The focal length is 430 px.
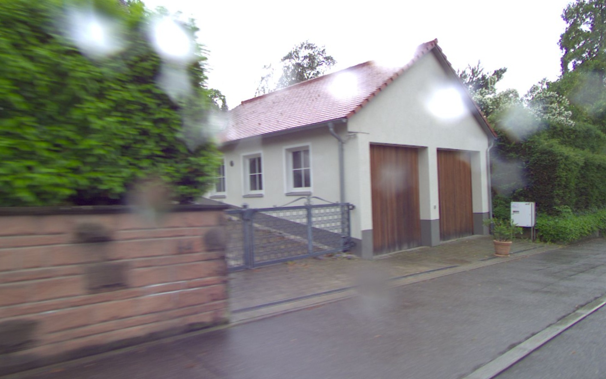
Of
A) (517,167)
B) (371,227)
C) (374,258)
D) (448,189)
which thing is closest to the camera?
(374,258)

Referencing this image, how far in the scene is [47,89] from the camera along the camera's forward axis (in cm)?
372

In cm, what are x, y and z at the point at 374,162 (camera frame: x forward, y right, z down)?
(1111, 180, -66)

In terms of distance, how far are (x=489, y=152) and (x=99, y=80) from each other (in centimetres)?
1394

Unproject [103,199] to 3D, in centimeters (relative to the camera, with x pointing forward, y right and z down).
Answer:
(441, -214, 11)

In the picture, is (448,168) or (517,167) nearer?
(448,168)

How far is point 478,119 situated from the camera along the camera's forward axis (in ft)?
48.1

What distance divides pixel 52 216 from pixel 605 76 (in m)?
35.9

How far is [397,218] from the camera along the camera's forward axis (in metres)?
11.8

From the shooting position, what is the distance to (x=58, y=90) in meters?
3.83

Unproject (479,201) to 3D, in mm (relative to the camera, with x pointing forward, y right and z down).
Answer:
(15056, 5973, 419)

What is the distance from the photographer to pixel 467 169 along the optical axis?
48.7 feet

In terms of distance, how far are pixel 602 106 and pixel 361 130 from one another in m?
24.4

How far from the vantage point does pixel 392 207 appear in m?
11.6

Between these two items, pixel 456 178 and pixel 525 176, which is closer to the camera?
pixel 456 178

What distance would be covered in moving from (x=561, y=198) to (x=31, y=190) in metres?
15.9

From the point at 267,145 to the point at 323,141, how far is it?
2.10m

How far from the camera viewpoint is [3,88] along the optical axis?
342 centimetres

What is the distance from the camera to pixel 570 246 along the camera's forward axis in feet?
44.3

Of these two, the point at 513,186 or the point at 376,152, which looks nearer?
the point at 376,152

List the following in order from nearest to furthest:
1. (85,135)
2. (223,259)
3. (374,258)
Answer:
1. (85,135)
2. (223,259)
3. (374,258)

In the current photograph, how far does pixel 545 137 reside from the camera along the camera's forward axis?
57.4 feet

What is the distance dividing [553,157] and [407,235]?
654 cm
